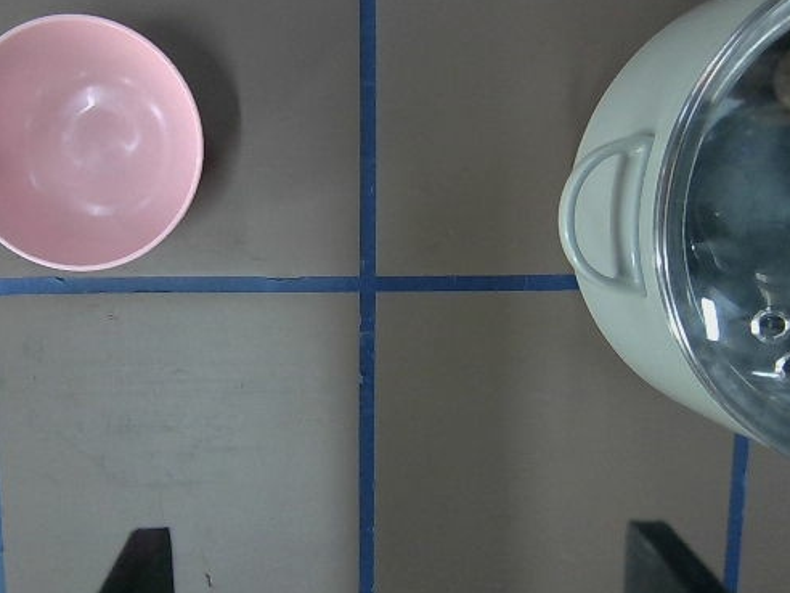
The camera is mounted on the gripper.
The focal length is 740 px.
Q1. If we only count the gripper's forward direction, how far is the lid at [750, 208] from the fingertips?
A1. 0.263 m.

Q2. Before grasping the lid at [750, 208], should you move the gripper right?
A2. Yes.

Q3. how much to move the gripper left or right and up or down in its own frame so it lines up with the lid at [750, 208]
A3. 0.220 m right; 0.068 m up.

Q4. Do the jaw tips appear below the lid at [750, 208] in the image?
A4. Yes.

